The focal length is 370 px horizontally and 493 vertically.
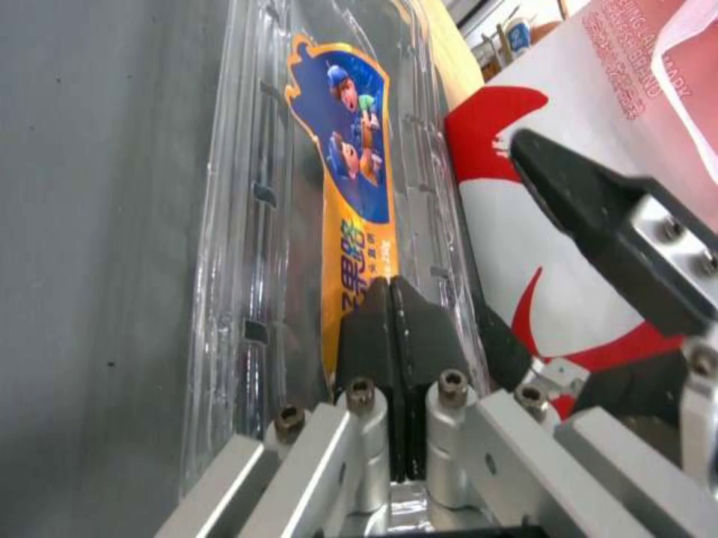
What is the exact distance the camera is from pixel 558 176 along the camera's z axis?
10.4 centimetres

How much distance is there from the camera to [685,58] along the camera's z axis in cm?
24.5

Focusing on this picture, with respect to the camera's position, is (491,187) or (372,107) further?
(491,187)

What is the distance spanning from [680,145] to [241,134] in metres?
0.27

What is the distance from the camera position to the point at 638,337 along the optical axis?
23.8 cm

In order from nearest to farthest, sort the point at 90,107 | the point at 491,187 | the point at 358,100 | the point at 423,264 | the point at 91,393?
the point at 91,393 < the point at 90,107 < the point at 358,100 < the point at 423,264 < the point at 491,187

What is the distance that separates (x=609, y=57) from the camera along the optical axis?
0.934 feet

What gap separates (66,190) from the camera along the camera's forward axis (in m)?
0.10

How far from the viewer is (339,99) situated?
16.2 cm

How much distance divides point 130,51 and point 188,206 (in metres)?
0.05

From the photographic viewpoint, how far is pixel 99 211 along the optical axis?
104mm

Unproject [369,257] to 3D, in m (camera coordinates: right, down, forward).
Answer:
(0.004, -0.004, 0.147)

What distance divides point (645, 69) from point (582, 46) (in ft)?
0.18

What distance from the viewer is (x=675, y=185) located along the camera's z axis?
9.22 inches

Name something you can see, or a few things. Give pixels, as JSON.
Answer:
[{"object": "lid", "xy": [329, 187]}]

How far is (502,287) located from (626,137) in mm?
120

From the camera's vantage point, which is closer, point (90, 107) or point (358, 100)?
point (90, 107)

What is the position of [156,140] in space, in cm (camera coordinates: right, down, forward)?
(-7.0, -3.4, 12.4)
